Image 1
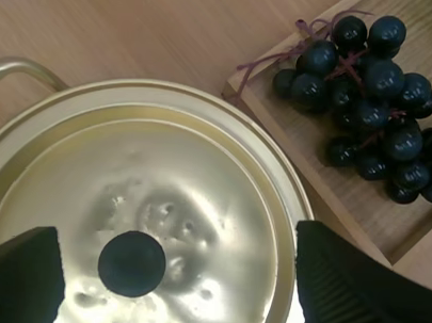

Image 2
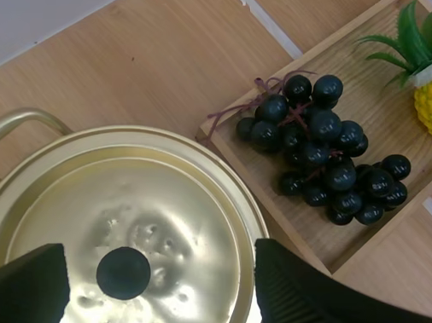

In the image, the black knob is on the left.
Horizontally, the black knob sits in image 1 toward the left.
